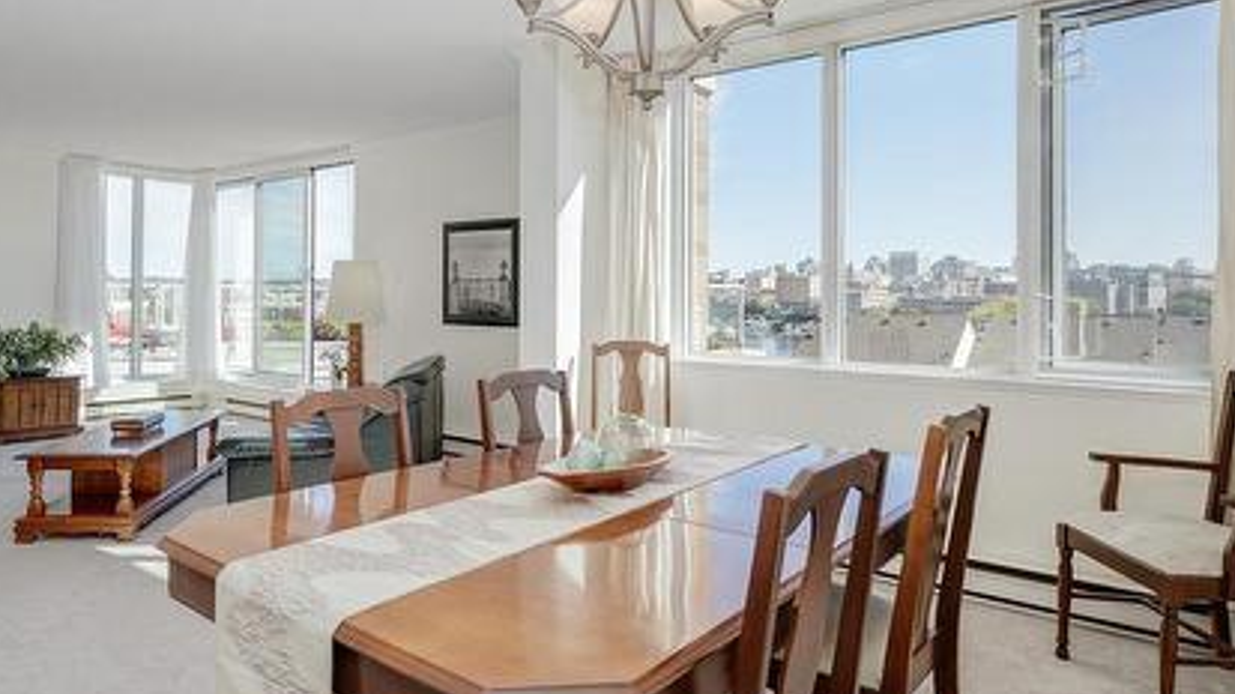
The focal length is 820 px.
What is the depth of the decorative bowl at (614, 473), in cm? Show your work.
Opposite edges: (539, 473), (668, 458)
Real size ≈ 31.4 cm
Apparent size = √((668 − 539)² + (473 − 458)²) = 130 px
Distance from the camera = focal length × real size ÷ apparent size = 820 × 31.4 ÷ 130 = 198.1 cm
